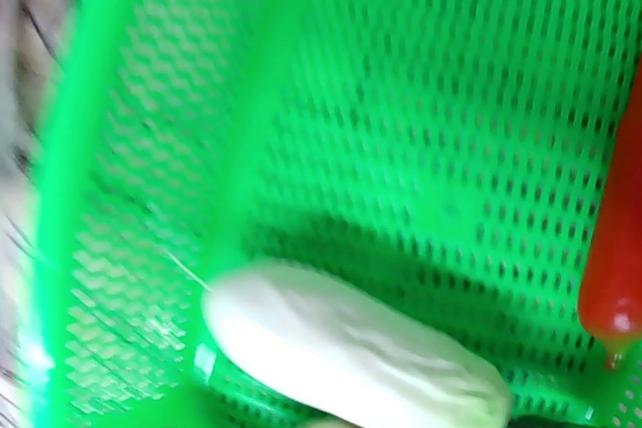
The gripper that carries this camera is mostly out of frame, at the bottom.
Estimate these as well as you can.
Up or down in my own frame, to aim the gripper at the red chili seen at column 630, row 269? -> Down.
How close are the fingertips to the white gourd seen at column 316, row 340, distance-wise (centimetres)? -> ~9.2 centimeters.
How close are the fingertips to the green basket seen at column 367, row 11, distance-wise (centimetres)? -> ~18.4 centimeters.
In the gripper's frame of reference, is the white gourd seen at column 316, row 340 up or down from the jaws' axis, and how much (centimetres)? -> Down by 5.2 centimeters.
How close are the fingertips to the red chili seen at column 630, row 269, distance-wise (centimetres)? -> ~13.1 centimeters.
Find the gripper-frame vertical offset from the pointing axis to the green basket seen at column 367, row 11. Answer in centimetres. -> Up by 4.6 centimeters.
